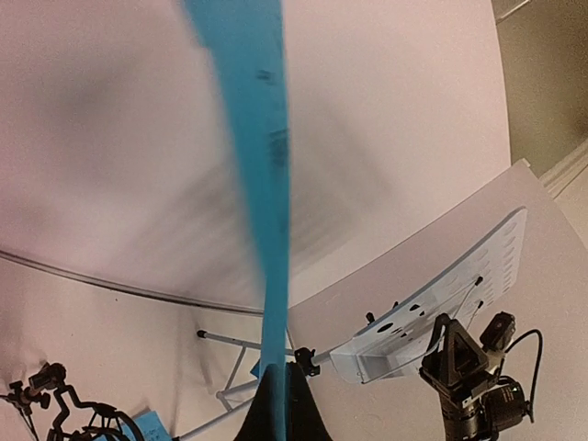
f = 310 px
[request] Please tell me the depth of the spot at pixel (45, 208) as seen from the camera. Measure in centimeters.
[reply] 40.6 cm.
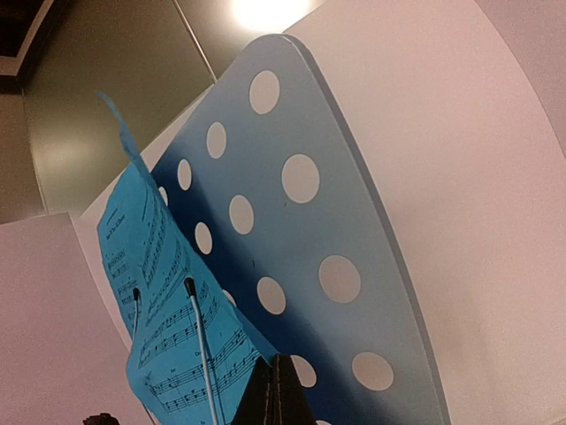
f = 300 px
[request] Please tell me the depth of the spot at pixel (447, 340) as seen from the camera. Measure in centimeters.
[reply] 42.6 cm.
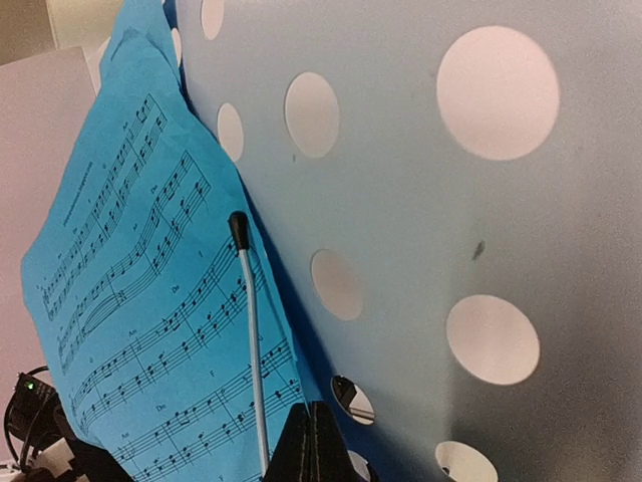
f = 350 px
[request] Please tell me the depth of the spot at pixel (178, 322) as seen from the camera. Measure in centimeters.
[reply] 13.7 cm.
